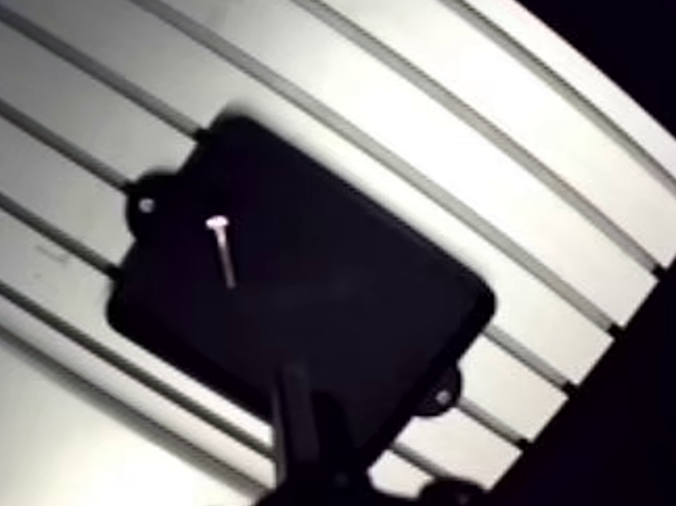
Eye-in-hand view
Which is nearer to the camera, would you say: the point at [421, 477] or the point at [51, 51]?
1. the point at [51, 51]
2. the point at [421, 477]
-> 1
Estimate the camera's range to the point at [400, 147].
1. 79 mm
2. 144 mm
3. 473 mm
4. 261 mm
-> 3
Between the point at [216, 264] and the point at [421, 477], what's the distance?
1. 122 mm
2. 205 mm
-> 2
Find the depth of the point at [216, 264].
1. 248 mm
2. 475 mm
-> 2
